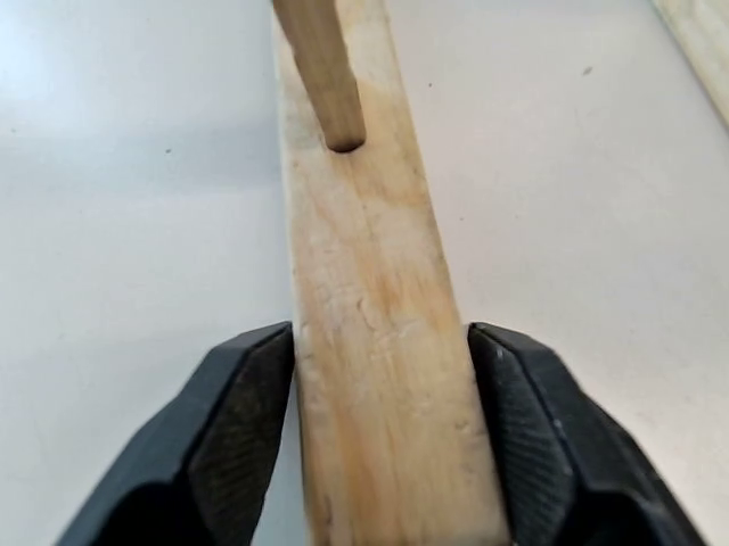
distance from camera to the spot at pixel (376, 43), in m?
0.110 metres
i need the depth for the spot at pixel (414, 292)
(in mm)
86 millimetres
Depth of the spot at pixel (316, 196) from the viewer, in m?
0.095 metres
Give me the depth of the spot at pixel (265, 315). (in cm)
10.6 centimetres
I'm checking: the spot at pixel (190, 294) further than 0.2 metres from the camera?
nope
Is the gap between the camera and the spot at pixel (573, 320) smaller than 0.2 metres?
yep
